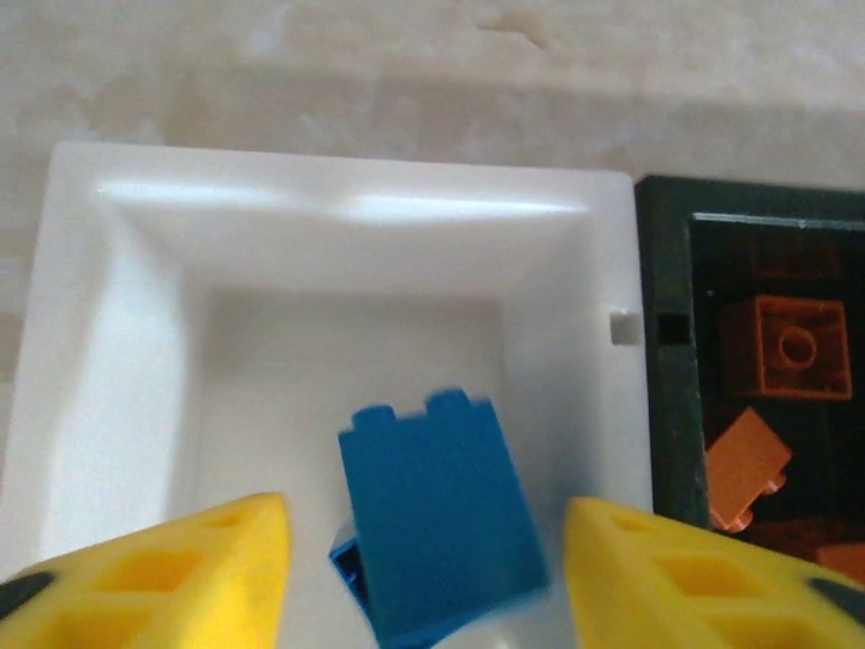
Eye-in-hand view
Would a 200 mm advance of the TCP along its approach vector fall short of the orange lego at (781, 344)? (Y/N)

N

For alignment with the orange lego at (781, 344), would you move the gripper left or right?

Right

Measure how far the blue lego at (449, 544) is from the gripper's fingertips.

~1.1 cm

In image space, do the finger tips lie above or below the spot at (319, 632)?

Above

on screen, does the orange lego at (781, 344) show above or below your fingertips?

Above

